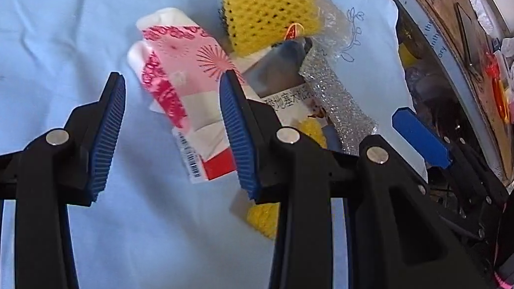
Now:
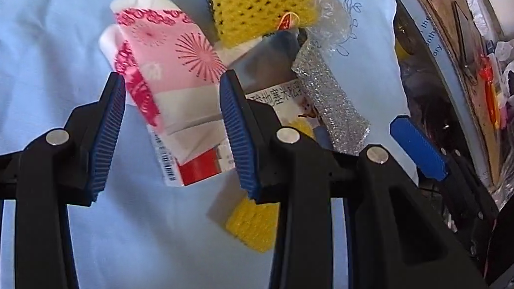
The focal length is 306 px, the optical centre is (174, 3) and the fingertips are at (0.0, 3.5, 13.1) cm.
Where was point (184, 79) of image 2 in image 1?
[205, 85]
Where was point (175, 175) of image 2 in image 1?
[200, 171]
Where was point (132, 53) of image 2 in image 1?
[158, 65]
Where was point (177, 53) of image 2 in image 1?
[198, 62]
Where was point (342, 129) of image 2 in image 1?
[349, 127]
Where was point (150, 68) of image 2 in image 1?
[175, 77]
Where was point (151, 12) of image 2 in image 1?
[173, 28]
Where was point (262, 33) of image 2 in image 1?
[271, 44]
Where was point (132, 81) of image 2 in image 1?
[158, 90]
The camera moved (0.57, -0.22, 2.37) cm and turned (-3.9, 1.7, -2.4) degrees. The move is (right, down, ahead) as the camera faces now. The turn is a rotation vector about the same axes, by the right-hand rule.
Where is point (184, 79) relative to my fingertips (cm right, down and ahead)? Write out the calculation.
In image 1: (205, 85)
Lens distortion: small
Corrected for the turn = (205, 85) rotated by (3.9, -1.7, 2.4) degrees = (192, 64)
Disparity in y = 64 - 79 = -15 px
Pixels from centre = 64 - 3 = 61 px
Depth = (focal length × move down - pixels from centre × move ahead) / disparity = (306 × (-0.22) - 61 × 2.37) / (-15) = (-67.32 - 144.57) / (-15) = -211.89 / (-15) = 14.1 cm
Right of the camera = (x - centre x) × depth / focal length = (184 - 174) × 14.1 / 306 = 0.5 cm
Down from the camera = (y - centre y) × depth / focal length = (79 - 3) × 14.1 / 306 = 3.5 cm
Offset = (right, down, depth) - fingertips = (0.5, 3.5, 14.1) - (0.0, 3.5, 13.1) = (0.5, 0.0, 1.0) cm
Between the fingers? maybe
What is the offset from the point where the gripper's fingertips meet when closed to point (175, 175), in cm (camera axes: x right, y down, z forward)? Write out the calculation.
In image 1: (200, 171)
Lens distortion: noticeable, but triangulation still works here
Corrected for the turn = (200, 171) rotated by (3.9, -1.7, 2.4) degrees = (184, 145)
Disparity in y = 145 - 175 = -30 px
Pixels from centre = 145 - 3 = 142 px
Depth = (focal length × move down - pixels from centre × move ahead) / disparity = (306 × (-0.22) - 142 × 2.37) / (-30) = (-67.32 - 336.54) / (-30) = -403.86 / (-30) = 13.5 cm
Right of the camera ≈ 0.0 cm
Down from the camera ≈ 8.5 cm
Offset = (right, down, depth) - fingertips = (0.0, 8.5, 13.5) - (0.0, 3.5, 13.1) = (0.0, 5.0, 0.4) cm
Between the fingers? no
